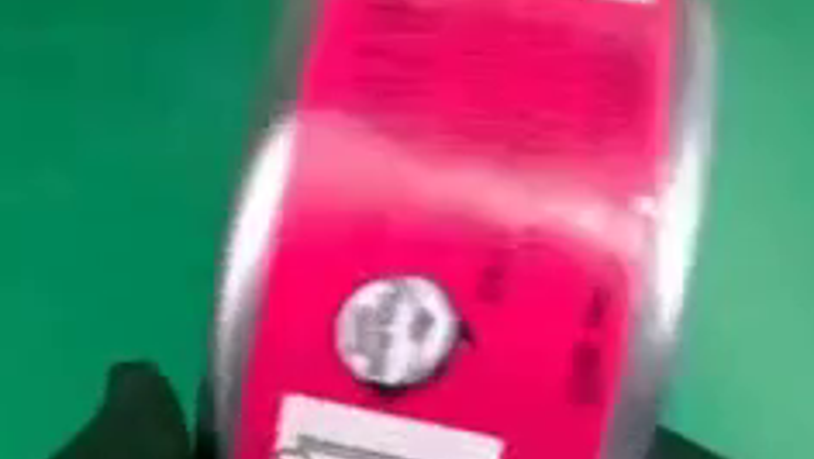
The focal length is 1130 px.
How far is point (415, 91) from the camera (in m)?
0.078
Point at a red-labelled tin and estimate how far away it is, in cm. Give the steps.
Position in the image: (477, 277)
Endpoints: (234, 224), (675, 323)
Size in the image = sqrt((675 - 234)^2 + (323 - 224)^2) = 452 px
Physical size ≈ 3.0 cm
Depth = focal length * physical size / size in the image = 1130 * 3.0 / 452 = 7.5 cm
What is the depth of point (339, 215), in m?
0.077
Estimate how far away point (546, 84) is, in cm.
7.8
